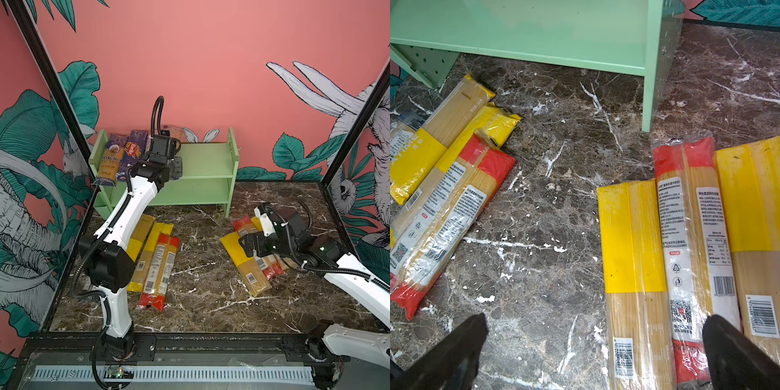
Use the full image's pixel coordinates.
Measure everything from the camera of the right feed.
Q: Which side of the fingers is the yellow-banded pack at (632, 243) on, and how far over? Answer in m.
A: It's 0.054m right.
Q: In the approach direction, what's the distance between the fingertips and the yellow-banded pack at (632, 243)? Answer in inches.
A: The yellow-banded pack at (632, 243): 6.8in.
